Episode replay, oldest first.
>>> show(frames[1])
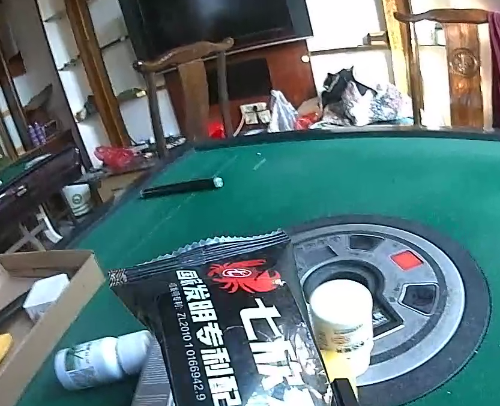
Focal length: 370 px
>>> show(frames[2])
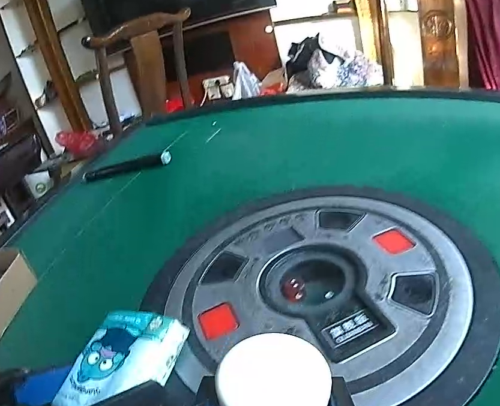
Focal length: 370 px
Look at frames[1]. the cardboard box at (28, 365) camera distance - 264 mm
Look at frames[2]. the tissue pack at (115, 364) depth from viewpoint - 167 mm
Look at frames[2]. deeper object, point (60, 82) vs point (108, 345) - Point (60, 82)
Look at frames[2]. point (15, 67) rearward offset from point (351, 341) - 2461 mm
